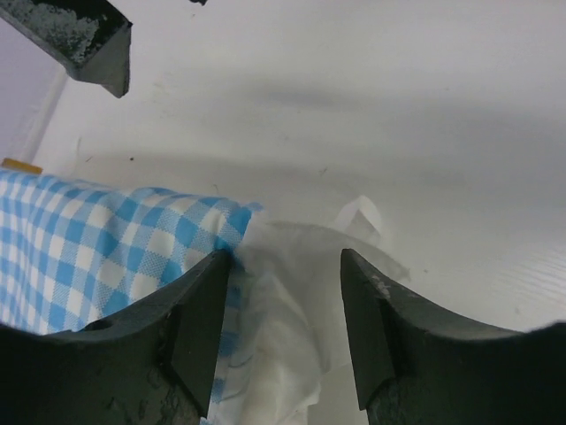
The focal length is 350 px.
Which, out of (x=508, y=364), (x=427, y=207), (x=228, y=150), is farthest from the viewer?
(x=228, y=150)

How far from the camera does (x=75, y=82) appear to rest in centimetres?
52.6

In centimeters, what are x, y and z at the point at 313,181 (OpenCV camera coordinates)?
(2.0, -2.5, 27.8)

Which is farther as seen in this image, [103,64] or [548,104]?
[548,104]

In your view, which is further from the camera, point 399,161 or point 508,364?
point 399,161

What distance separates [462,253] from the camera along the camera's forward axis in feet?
0.703

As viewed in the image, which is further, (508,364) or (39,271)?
(39,271)

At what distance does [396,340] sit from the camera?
0.235 feet

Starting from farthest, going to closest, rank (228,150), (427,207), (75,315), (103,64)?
(228,150) → (427,207) → (75,315) → (103,64)

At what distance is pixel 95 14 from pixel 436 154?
8.28 inches

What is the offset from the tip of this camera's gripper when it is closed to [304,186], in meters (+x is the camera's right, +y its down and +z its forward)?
(0.015, -0.040, 0.132)

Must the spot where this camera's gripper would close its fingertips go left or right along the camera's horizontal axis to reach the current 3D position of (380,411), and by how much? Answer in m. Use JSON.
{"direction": "right", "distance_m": 0.025}

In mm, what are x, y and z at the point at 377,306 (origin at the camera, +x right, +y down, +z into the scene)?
(22, 24, 86)

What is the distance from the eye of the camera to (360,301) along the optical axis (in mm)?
102

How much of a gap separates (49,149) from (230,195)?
384 mm

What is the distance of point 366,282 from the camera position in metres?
0.104

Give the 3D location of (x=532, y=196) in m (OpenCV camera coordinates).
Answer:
(0.145, -0.009, 0.203)

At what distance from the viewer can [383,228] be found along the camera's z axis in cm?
24.2

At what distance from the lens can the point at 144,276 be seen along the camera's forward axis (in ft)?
0.474

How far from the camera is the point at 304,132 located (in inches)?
11.53

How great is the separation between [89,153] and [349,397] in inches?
17.09

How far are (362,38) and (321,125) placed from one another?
0.263 ft

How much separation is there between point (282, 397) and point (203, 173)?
241mm

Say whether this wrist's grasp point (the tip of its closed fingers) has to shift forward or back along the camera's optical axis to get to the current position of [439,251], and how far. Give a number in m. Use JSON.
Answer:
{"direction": "forward", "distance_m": 0.072}

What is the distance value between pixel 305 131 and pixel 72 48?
0.215 m

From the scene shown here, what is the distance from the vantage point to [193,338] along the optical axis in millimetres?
90

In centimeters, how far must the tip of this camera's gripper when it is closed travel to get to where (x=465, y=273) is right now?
12.9
